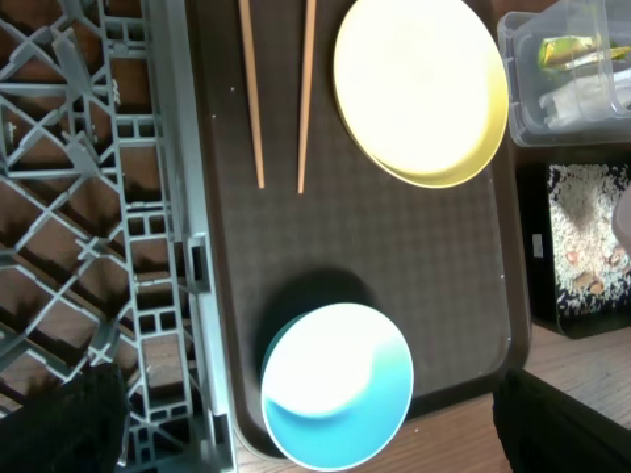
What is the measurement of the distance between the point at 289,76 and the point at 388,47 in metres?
0.101

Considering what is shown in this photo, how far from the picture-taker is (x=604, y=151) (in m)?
0.491

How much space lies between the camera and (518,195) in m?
0.440

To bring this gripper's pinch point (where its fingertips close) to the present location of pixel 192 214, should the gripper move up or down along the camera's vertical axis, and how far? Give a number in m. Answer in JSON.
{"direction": "up", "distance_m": 0.045}

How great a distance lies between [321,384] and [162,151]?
0.216m

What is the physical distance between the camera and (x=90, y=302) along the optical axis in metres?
0.285

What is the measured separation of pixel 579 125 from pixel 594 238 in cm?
13.0

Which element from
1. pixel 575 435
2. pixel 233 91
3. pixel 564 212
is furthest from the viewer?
pixel 564 212

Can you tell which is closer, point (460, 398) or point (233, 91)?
point (233, 91)

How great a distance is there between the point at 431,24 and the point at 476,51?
5.1cm

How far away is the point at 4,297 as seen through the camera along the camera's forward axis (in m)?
0.267

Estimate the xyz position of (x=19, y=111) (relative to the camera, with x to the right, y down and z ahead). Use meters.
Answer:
(-0.185, -0.078, 0.263)

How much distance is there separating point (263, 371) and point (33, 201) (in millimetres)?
184

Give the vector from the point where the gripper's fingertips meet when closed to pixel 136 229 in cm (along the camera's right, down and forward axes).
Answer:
(-12.2, -3.9, 19.8)

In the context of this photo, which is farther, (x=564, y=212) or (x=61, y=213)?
(x=564, y=212)

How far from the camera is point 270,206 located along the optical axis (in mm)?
337

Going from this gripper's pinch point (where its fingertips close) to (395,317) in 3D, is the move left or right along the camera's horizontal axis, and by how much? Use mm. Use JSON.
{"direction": "right", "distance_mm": 72}

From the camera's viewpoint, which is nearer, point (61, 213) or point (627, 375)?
point (61, 213)

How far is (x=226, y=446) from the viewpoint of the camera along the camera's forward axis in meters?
0.233

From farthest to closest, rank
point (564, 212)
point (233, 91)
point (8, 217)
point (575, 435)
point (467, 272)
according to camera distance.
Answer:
point (564, 212) → point (467, 272) → point (233, 91) → point (8, 217) → point (575, 435)

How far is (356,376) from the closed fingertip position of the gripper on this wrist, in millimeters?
275

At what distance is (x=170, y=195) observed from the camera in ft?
0.886

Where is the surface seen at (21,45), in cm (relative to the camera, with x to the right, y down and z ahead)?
(-18.3, -11.9, 26.2)

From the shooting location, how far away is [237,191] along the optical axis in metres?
0.327

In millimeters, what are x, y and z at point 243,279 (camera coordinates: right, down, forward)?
(-55, 33, 328)

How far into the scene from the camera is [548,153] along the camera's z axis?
45.7 cm

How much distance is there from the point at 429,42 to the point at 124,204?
306mm
